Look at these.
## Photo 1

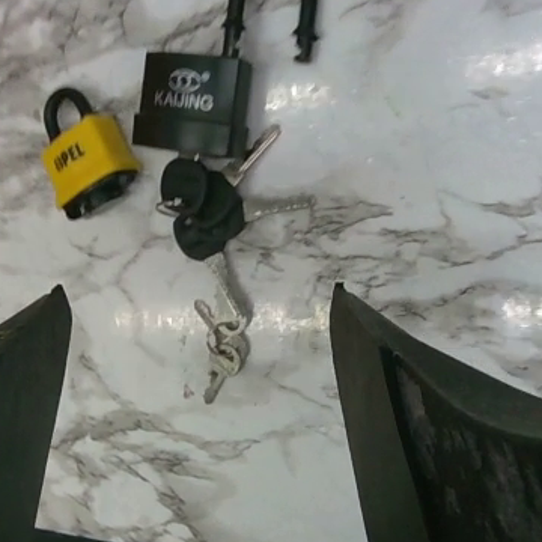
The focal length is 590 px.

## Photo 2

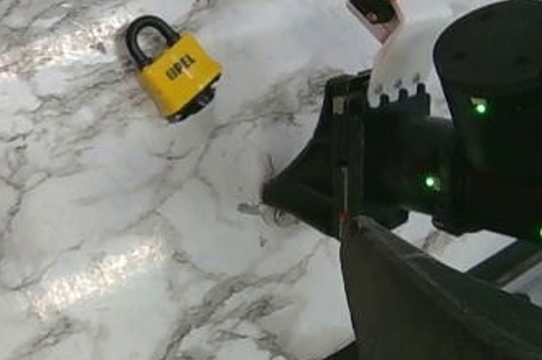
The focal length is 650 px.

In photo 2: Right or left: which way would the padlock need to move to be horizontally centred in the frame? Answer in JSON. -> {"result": "right"}
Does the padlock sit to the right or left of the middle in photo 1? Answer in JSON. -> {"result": "left"}
